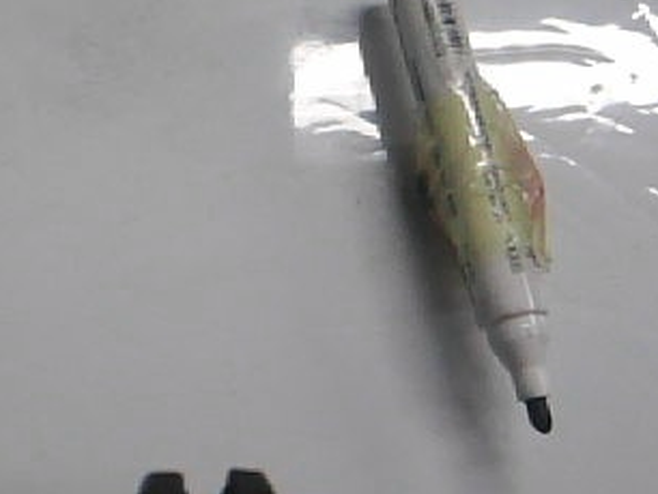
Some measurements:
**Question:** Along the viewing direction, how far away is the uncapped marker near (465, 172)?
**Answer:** 250 millimetres

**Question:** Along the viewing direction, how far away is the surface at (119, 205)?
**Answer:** 264 millimetres

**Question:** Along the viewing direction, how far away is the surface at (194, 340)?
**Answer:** 254 millimetres

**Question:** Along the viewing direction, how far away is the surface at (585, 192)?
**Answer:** 278 millimetres

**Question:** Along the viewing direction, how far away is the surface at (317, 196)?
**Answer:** 271 millimetres

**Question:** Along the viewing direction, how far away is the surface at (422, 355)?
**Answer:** 260 millimetres

